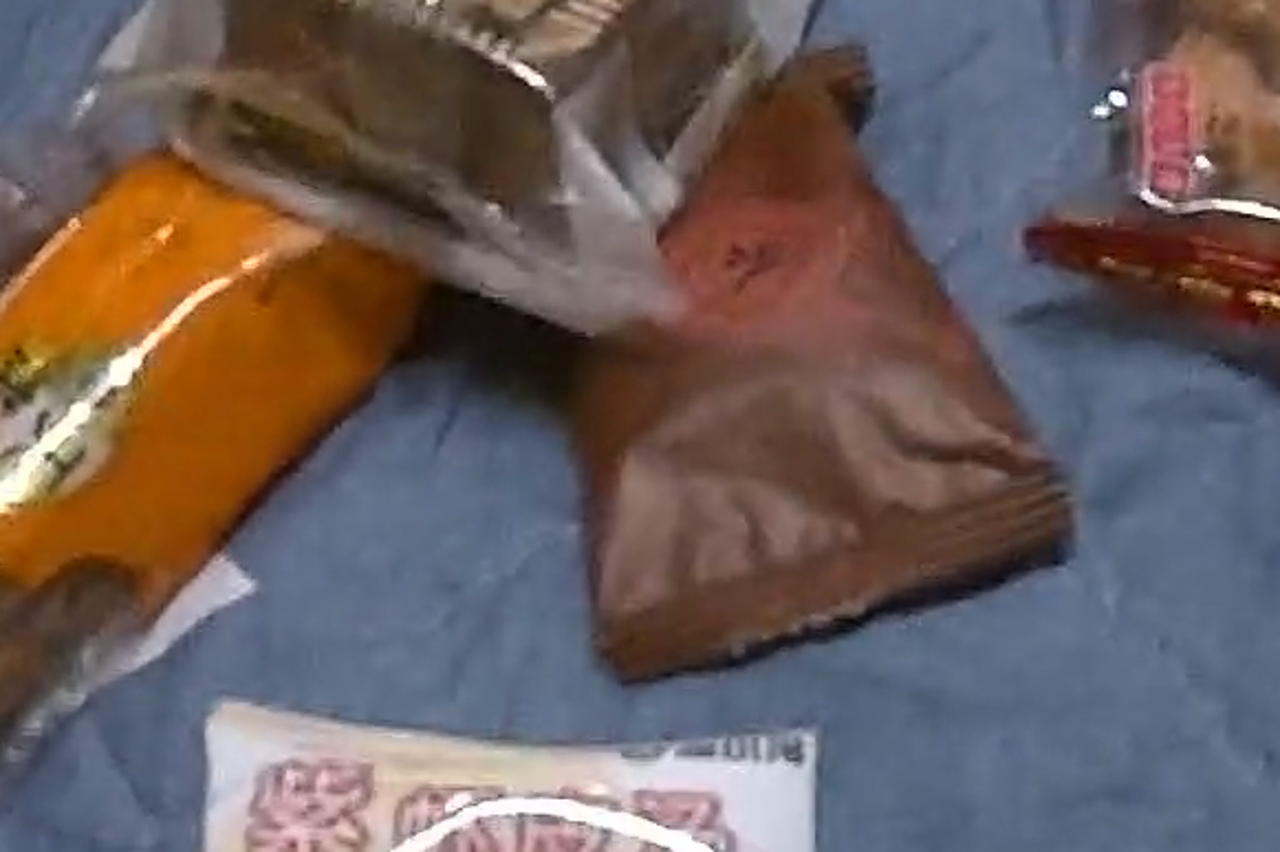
To grasp the brown pouch at (794,456), what opening width is needed?
=> About 0.049 meters across.
Tell me the distance from the camera to the brown pouch at (794,456).
=> It's about 0.186 meters away.
